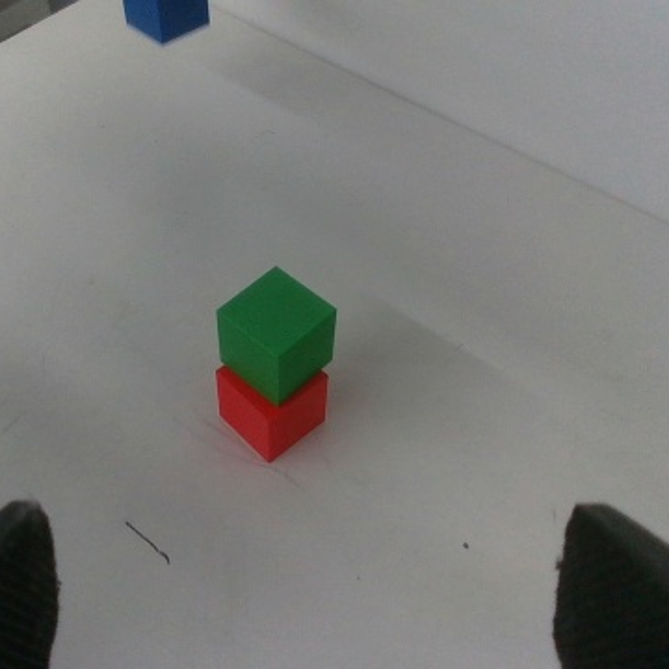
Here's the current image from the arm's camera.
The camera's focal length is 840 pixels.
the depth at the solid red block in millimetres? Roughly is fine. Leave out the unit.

506

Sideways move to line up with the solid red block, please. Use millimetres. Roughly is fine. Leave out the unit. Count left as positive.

2

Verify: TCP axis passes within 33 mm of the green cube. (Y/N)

N

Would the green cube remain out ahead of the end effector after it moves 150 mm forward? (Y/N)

Y

